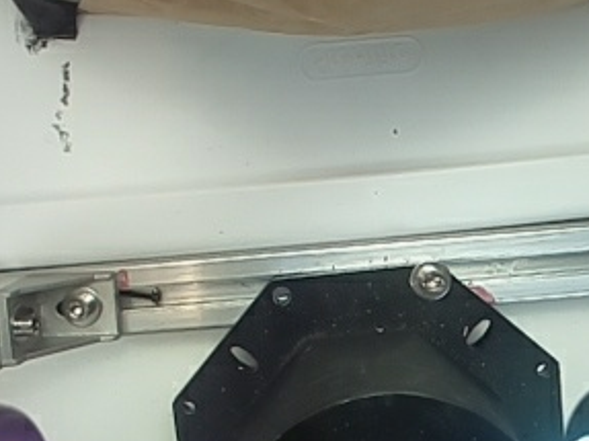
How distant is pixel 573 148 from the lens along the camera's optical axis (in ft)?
0.921

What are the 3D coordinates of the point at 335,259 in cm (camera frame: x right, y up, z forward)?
(1.8, -1.7, 29.1)

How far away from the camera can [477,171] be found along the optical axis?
0.926 feet

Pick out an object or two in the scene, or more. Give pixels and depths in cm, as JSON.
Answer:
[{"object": "white tray", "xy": [343, 150], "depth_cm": 28.8}]

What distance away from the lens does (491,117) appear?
0.283 metres

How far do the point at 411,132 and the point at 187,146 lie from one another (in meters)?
0.095

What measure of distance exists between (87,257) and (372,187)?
5.10 inches

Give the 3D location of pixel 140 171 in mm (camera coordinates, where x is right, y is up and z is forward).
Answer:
(-67, 21, 294)

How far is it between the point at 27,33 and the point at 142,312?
5.23 inches

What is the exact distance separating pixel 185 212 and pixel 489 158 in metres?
0.131

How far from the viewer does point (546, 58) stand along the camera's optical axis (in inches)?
11.04

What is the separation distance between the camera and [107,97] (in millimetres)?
291

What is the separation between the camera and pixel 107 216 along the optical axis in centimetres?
29.7

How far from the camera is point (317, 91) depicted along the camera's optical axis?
286 millimetres

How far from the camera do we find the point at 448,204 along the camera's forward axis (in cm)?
28.4
